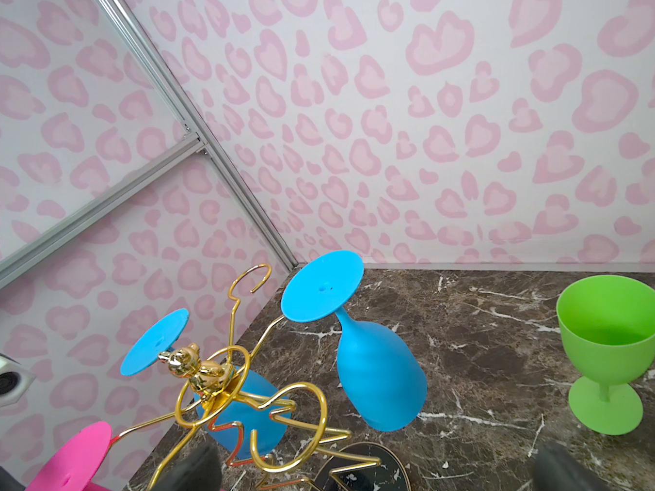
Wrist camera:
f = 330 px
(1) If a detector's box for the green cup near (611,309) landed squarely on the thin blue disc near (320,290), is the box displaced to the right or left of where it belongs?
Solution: left
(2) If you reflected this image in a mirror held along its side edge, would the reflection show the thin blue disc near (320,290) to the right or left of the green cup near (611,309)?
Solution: right
